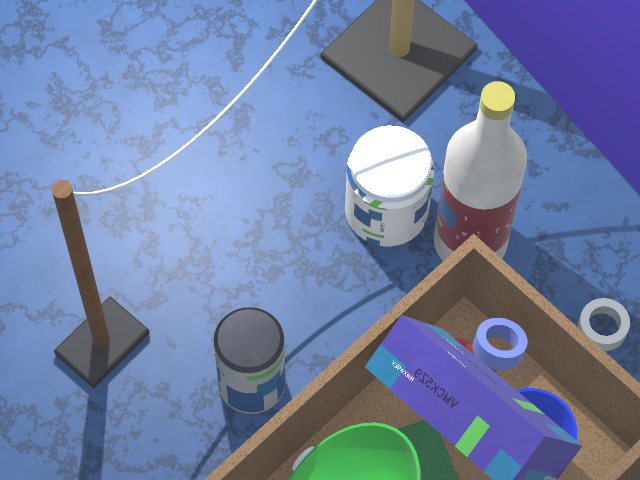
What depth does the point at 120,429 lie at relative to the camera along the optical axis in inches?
72.46

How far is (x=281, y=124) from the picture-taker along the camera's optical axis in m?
1.984

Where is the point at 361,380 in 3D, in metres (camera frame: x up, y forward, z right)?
(-0.137, 1.826, 0.040)

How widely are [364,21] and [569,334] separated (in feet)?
1.498

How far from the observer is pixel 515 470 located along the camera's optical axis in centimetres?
164.0

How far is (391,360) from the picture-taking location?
1720 mm

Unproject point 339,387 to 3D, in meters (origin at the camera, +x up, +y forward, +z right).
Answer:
(-0.140, 1.781, 0.019)

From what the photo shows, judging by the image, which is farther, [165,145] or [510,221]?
[165,145]

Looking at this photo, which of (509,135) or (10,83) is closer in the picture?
(509,135)

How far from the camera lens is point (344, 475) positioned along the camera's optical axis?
1743mm

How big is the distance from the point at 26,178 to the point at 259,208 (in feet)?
0.805

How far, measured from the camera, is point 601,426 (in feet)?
6.045

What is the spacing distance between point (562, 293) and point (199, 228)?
37.7 centimetres

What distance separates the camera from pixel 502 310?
184.6cm

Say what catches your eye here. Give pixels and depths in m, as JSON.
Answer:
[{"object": "bottle", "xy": [482, 177], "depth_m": 1.733}]

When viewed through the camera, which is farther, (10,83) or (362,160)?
(10,83)

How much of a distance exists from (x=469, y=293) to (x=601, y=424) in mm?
184

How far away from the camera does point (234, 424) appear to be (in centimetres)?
184.3
